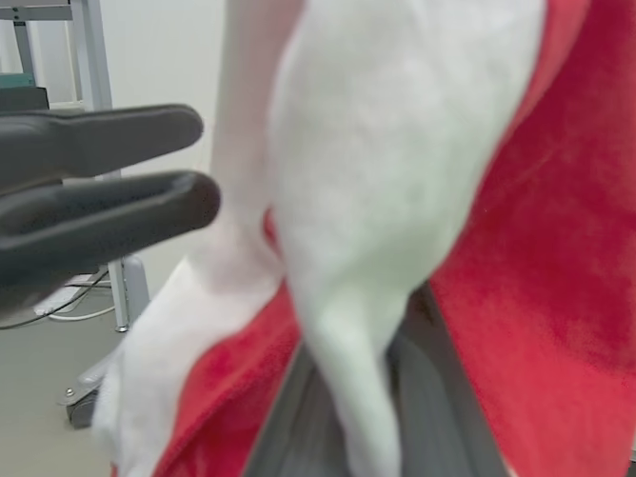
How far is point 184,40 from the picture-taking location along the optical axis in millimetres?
729

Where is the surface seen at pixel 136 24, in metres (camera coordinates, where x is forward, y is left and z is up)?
(0.756, 0.281, 0.335)

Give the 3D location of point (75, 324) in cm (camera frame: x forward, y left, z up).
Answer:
(119.0, 57.3, -20.4)

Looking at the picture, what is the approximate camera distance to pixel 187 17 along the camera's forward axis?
71.4 centimetres

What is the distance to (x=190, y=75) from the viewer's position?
29.37 inches

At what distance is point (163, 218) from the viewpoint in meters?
0.11

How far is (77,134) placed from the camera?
0.331 ft

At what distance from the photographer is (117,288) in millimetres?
1128

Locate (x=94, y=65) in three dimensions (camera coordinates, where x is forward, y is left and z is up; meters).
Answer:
(0.814, 0.368, 0.288)

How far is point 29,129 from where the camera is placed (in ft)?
0.32

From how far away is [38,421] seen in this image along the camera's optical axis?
882 mm

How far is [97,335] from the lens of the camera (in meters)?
1.14
